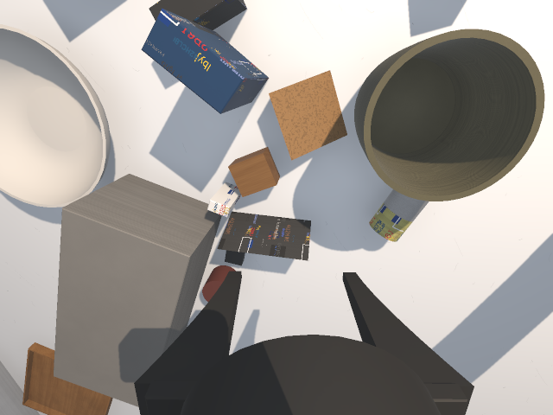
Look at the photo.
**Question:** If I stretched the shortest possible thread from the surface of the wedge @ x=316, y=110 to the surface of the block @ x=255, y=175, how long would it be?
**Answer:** 1 inch

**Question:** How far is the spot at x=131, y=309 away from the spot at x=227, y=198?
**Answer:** 5 inches

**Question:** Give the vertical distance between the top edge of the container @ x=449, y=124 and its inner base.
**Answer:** 4 inches

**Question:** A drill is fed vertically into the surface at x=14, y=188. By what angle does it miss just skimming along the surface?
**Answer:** 20°

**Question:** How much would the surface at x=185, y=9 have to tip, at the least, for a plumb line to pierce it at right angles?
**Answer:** 0°

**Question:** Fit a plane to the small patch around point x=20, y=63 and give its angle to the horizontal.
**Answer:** 36°

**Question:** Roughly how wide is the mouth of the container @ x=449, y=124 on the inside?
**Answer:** 4 inches

